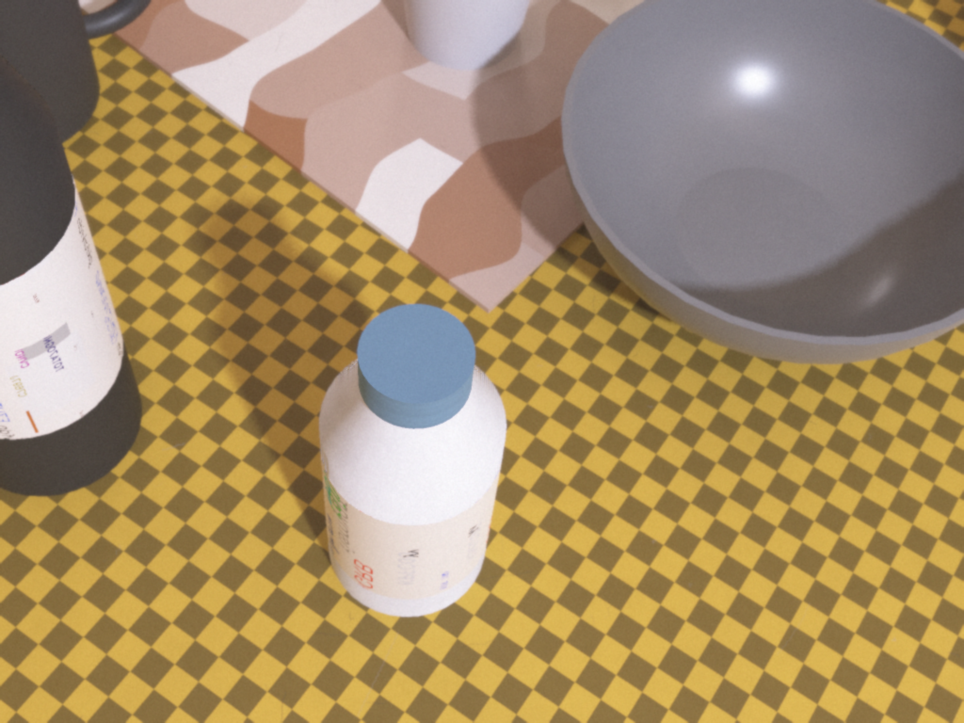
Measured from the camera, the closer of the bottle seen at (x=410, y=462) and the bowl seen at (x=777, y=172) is the bottle.
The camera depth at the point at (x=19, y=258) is 32.2 cm.
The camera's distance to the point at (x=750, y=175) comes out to 50.7 cm.
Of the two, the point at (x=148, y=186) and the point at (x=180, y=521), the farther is the point at (x=148, y=186).
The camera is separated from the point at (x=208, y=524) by 41.8 cm.
